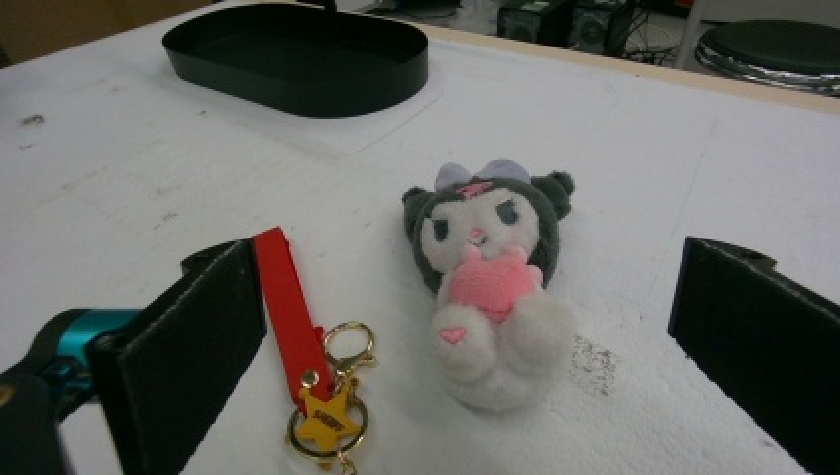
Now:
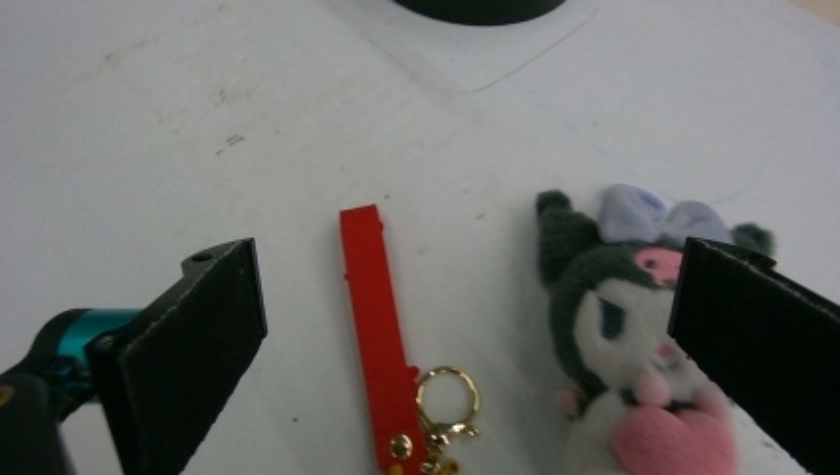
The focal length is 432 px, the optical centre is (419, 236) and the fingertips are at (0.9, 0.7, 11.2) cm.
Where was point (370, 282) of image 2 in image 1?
[278, 276]
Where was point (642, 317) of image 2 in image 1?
[457, 216]
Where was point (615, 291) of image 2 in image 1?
[439, 210]
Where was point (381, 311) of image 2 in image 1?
[288, 292]
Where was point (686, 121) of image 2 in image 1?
[517, 139]
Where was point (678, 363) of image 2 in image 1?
[487, 237]
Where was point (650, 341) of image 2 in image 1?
[465, 229]
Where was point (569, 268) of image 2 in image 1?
[418, 218]
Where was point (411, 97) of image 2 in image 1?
[307, 165]
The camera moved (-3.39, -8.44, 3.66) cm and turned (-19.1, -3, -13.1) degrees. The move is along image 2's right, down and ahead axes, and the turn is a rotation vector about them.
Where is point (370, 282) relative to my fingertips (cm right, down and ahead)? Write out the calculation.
In image 1: (278, 276)
Lens distortion: small
Without the rotation = (278, 276) rotated by (19.1, 3, 13.1) degrees = (309, 100)
Shift in y = 100 - 282 = -182 px
Pixels from centre = 100 - 236 = -136 px
Depth = (focal length · move down - pixels from centre · move ahead) / shift = (432 · (-8.44) - (-136) · 3.66) / (-182) = (-3646.08 - (-497.76)) / (-182) = -3148.32 / (-182) = 17.3 cm
Right of the camera = (x - centre x) · depth / focal length = (370 - 419) · 17.3 / 432 = -2.0 cm
Down from the camera = (y - centre y) · depth / focal length = (282 - 236) · 17.3 / 432 = 1.8 cm
From the fingertips = (right, down, depth) - fingertips = (-2.0, 1.8, 17.3) - (0.9, 0.7, 11.2) = (-2.9, 1.1, 6.1) cm
Between the fingers? no
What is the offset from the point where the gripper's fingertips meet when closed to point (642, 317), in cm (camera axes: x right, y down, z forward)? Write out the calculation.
In image 1: (457, 216)
Lens distortion: small
Without the rotation = (457, 216) rotated by (19.1, 3, 13.1) degrees = (505, 77)
Shift in y = 77 - 317 = -240 px
Pixels from centre = 77 - 236 = -159 px
Depth = (focal length · move down - pixels from centre · move ahead) / shift = (432 · (-8.44) - (-159) · 3.66) / (-240) = (-3646.08 - (-581.94)) / (-240) = -3064.14 / (-240) = 12.8 cm
Right of the camera = (x - centre x) · depth / focal length = (642 - 419) · 12.8 / 432 = 6.6 cm
Down from the camera = (y - centre y) · depth / focal length = (317 - 236) · 12.8 / 432 = 2.4 cm
From the fingertips = (right, down, depth) - fingertips = (6.6, 2.4, 12.8) - (0.9, 0.7, 11.2) = (5.7, 1.7, 1.6) cm
Between the fingers? no
